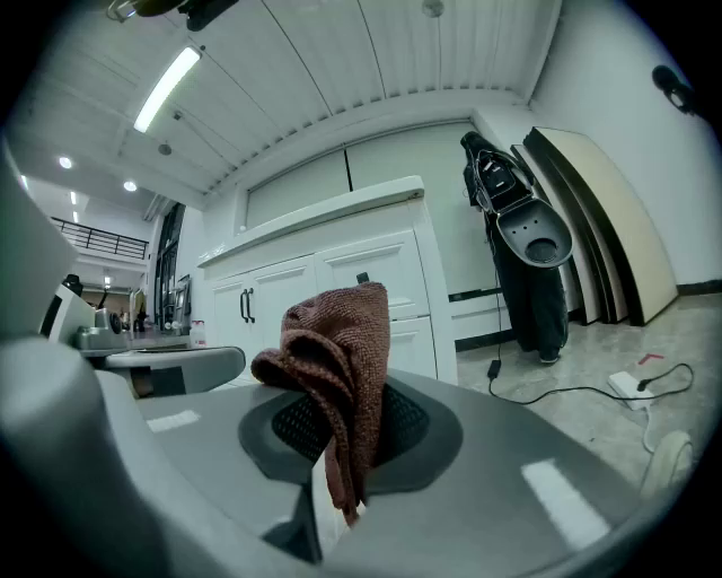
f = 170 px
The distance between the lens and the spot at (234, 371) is 12.0 centimeters.
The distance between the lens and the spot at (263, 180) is 230.3 centimeters.
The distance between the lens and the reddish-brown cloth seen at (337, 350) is 7.8 centimeters.
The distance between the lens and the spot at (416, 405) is 5.8 centimeters.
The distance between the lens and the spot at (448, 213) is 155.2 centimeters.
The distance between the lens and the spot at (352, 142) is 189.4 centimeters.
